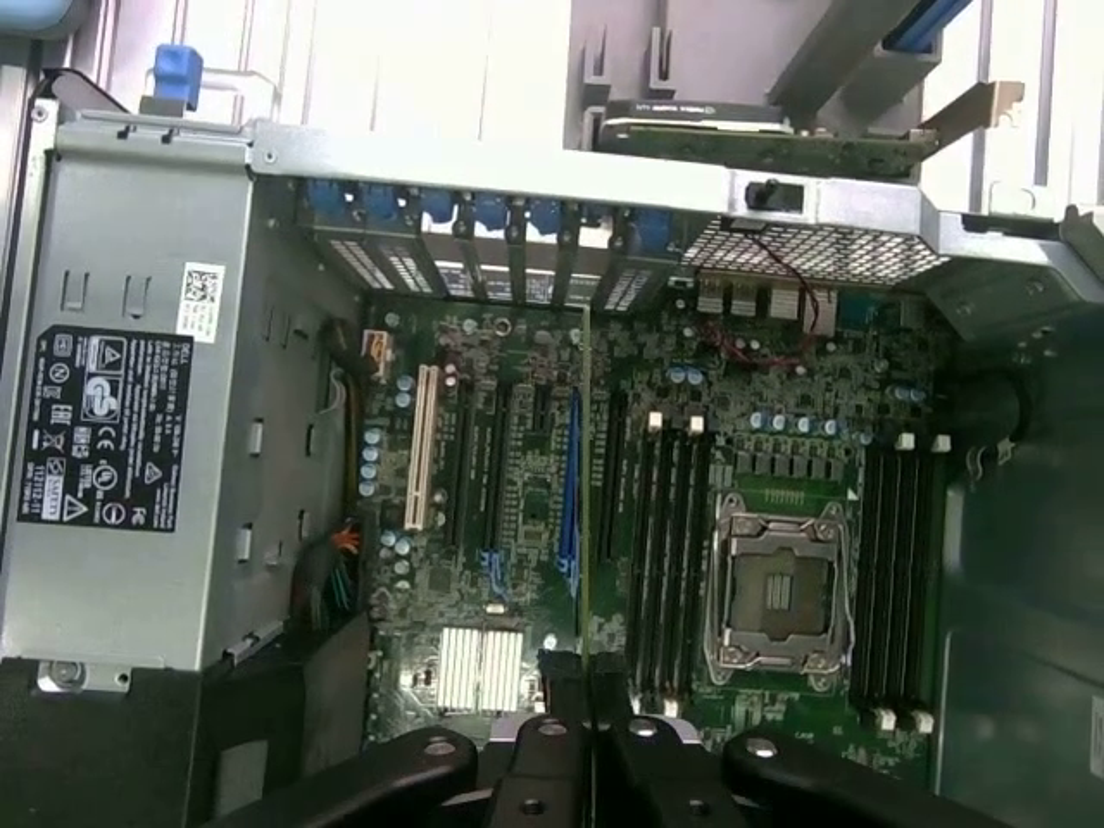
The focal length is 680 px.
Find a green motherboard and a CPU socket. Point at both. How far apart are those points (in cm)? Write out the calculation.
Green motherboard: pixel (721, 406), depth ≈ 37.3 cm
CPU socket: pixel (777, 587), depth ≈ 36.6 cm
Gap in the image plane ≈ 10.2 cm
Depth gap = 37.3 - 36.6 = 0.7 cm
Straight-line distance = √(gap in the image plane² + depth gap²) = √(10.2² + 0.7²) = 10.2 cm
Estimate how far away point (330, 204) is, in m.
0.253
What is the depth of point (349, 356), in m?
0.307
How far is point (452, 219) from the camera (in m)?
0.262
